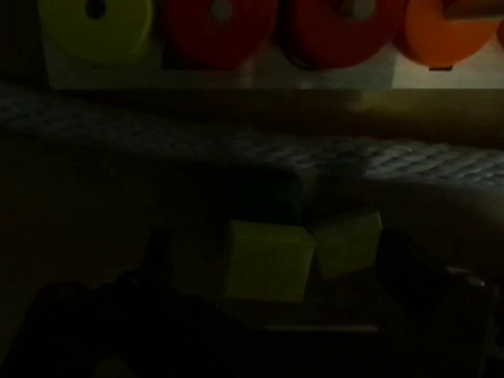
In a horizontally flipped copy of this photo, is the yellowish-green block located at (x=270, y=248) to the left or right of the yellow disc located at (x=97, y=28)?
Left.
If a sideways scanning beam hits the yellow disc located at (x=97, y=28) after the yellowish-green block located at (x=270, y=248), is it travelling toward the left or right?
Left.
